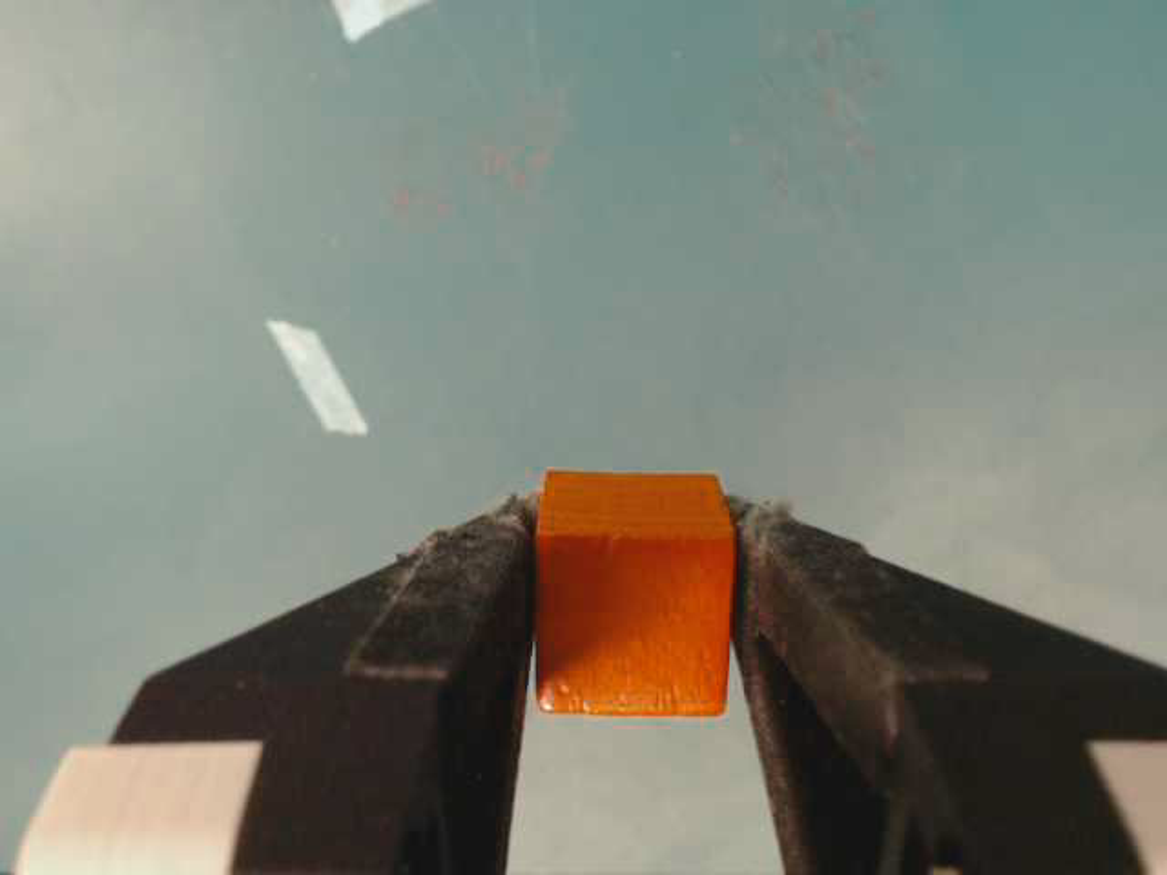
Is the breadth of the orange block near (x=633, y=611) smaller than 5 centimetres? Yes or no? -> Yes
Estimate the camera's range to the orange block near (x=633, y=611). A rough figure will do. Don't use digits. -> Thirteen centimetres
